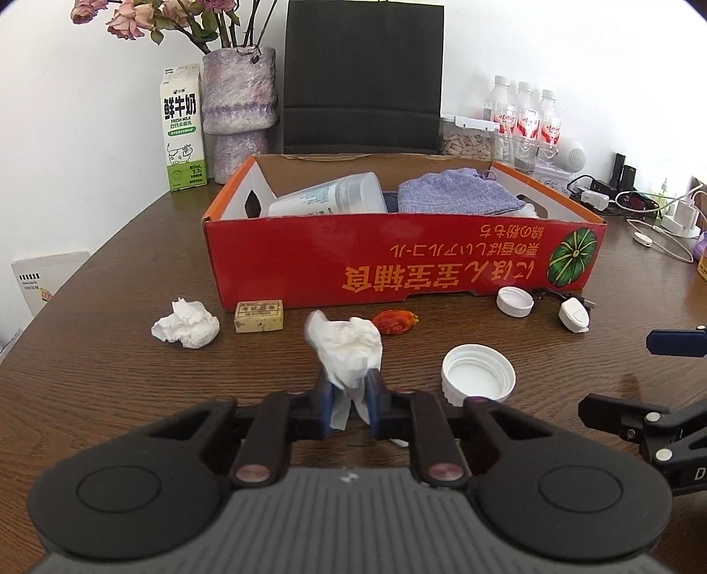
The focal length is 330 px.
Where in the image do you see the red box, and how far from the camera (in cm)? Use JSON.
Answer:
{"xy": [398, 261], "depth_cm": 21.8}

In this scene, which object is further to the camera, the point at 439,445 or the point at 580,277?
the point at 580,277

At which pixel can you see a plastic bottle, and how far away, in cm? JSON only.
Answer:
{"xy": [327, 201], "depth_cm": 21.1}

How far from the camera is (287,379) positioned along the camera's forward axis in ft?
0.587

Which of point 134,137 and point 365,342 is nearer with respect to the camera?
point 365,342

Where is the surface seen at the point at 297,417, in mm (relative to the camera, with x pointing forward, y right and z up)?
(91, -15, -35)

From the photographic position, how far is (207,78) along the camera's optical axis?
415 millimetres

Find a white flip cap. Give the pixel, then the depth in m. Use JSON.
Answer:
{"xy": [573, 315], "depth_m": 0.212}

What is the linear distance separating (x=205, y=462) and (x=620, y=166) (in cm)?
98.8

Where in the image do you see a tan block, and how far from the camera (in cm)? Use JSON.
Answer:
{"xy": [260, 316], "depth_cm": 20.7}

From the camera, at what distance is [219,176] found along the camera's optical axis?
0.523 metres

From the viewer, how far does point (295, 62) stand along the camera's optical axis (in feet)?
1.373

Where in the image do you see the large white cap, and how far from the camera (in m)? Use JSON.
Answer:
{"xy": [478, 375], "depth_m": 0.171}

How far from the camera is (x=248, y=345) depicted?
0.201m

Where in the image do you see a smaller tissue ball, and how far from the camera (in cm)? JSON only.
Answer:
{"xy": [186, 323], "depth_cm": 18.9}

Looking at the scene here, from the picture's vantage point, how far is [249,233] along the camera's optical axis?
0.192 metres

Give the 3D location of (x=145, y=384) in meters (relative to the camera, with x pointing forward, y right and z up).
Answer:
(0.167, -0.124, -0.054)

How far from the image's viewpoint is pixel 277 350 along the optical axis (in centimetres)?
19.8

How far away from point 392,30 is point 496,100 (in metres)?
0.254

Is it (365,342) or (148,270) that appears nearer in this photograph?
(365,342)

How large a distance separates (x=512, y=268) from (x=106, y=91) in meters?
0.817

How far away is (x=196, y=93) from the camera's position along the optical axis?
0.442m

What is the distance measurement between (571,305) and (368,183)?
18.3 centimetres
